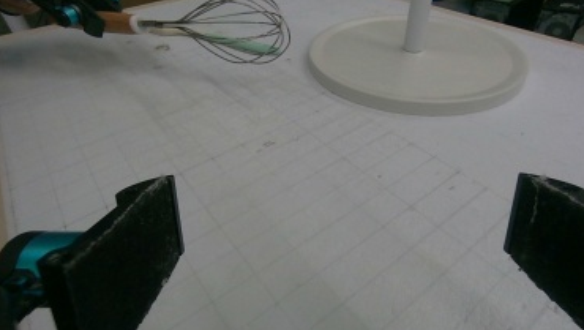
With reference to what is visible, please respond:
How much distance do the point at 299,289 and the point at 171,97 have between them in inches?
8.89

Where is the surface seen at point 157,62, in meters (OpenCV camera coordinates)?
(-0.145, -0.110, 0.378)

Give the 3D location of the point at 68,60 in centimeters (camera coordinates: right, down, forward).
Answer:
(-25.0, -11.7, 39.6)

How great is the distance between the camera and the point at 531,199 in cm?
8.2

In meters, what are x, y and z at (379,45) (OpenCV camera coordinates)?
(0.091, -0.124, 0.353)

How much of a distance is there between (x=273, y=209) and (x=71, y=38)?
0.408 meters

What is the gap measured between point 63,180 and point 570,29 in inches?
67.33

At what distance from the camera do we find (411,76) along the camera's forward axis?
0.975 feet

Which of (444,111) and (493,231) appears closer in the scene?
(493,231)

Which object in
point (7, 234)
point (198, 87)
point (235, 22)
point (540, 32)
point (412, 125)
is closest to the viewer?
point (7, 234)

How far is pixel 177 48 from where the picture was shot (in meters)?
0.405

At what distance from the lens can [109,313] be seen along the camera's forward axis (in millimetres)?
63

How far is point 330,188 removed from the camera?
0.702 ft

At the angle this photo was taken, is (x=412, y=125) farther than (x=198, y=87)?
No

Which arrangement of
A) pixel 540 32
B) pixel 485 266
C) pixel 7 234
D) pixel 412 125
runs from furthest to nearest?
pixel 540 32 → pixel 412 125 → pixel 7 234 → pixel 485 266

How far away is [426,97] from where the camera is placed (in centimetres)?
27.0

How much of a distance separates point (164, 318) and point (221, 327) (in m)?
0.028

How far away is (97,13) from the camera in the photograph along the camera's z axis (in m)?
0.327

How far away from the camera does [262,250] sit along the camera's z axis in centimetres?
18.3

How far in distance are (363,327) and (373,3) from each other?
47.2 centimetres

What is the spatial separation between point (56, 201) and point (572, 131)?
0.359 meters

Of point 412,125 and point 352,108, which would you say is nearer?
point 412,125

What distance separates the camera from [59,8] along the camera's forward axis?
12.29 inches
